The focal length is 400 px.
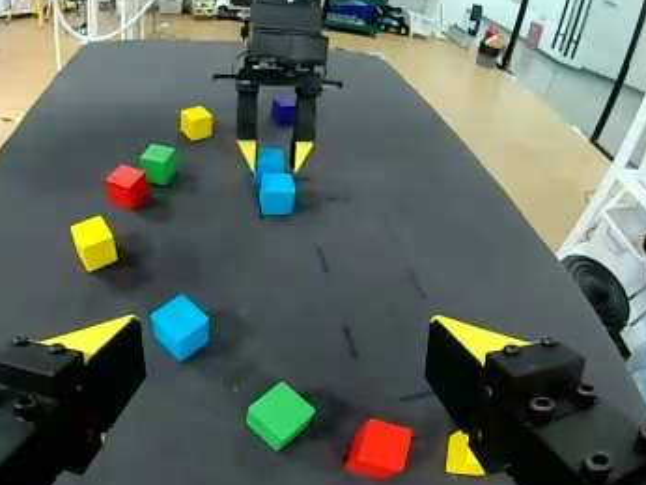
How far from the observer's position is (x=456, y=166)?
21.36 inches

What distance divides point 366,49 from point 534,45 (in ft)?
6.314

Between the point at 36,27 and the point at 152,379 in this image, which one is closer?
the point at 152,379

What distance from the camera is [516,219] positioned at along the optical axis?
1.563ft

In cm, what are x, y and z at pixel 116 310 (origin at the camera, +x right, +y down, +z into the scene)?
(-16.0, 5.9, 27.9)

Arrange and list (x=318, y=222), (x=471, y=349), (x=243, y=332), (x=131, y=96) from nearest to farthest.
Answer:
(x=471, y=349) → (x=243, y=332) → (x=318, y=222) → (x=131, y=96)

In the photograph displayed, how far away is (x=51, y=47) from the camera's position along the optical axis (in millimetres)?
2273

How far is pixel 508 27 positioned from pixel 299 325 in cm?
473.6

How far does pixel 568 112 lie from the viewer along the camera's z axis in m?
3.173

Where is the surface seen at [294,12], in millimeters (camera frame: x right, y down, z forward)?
(-25, -213, 321)

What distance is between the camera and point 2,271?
26.4 cm

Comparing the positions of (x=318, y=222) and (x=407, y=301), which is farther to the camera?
(x=318, y=222)

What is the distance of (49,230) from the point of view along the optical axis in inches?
12.26

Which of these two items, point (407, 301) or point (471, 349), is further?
point (407, 301)

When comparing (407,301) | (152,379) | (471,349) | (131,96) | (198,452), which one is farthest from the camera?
(131,96)

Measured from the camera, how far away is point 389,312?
0.338 metres

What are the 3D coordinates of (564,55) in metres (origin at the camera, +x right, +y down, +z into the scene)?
(2.470, -1.750, 3.069)

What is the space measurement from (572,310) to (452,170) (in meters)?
0.258

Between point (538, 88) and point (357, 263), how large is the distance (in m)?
4.160

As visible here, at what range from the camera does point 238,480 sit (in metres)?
0.214

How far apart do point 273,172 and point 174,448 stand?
0.290 metres

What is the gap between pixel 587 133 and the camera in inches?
118.37

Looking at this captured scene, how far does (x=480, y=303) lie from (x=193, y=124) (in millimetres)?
382
